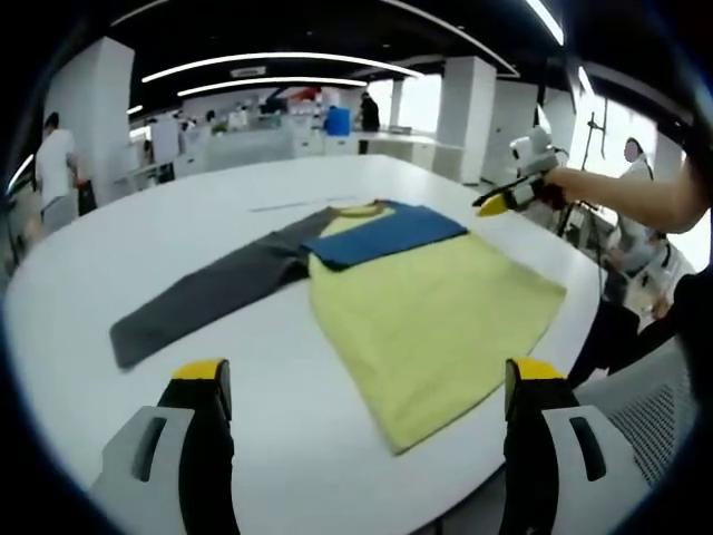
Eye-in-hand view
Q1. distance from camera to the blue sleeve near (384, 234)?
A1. About 392 mm

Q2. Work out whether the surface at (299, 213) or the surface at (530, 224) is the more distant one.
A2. The surface at (530, 224)

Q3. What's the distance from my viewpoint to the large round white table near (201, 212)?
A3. About 474 mm

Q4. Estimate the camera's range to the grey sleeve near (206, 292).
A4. About 259 mm

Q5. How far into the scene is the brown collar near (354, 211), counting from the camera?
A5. About 482 mm

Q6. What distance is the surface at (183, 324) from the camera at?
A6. About 218 mm

